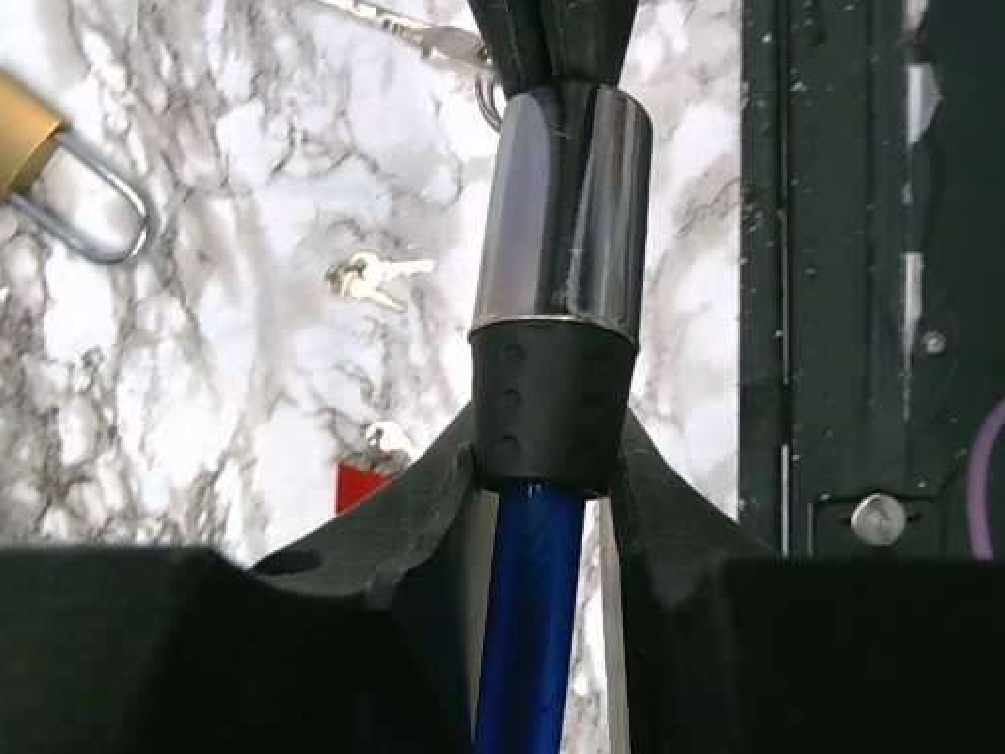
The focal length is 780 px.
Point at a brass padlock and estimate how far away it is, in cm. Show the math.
Location: (2, 133)
Edge pixels: (20, 208), (78, 135)
Span in the image = sqrt((78 - 20)^2 + (208 - 135)^2) = 93 px
Real span ≈ 5.0 cm
Distance from the camera = focal length * real span / span in the image = 780 * 5.0 / 93 = 41.9 cm
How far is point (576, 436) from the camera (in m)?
0.104
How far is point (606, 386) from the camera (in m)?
0.106
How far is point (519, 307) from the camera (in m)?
0.104
